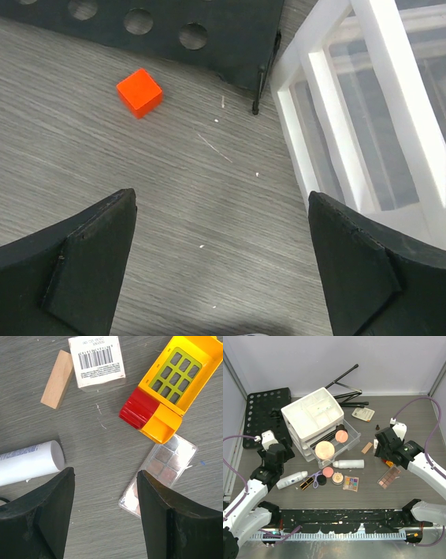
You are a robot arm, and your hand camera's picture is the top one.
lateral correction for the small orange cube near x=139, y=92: Left 0.063 m.
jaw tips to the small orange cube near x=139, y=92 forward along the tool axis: 0.119 m.
